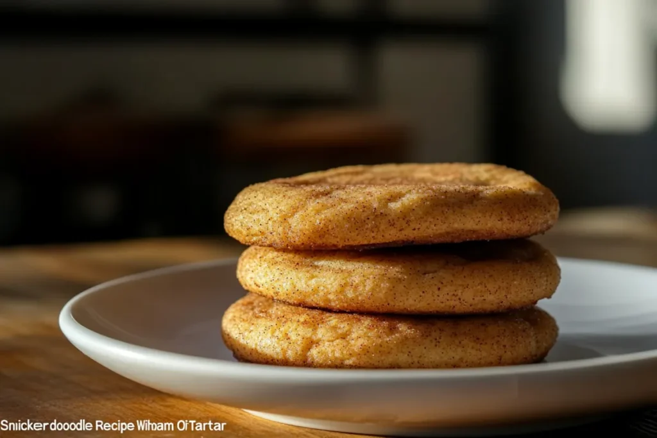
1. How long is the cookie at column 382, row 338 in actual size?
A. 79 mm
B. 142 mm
A
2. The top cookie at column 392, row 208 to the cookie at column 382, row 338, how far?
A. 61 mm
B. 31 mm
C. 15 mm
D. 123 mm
B
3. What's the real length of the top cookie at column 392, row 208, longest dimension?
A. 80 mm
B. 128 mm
A
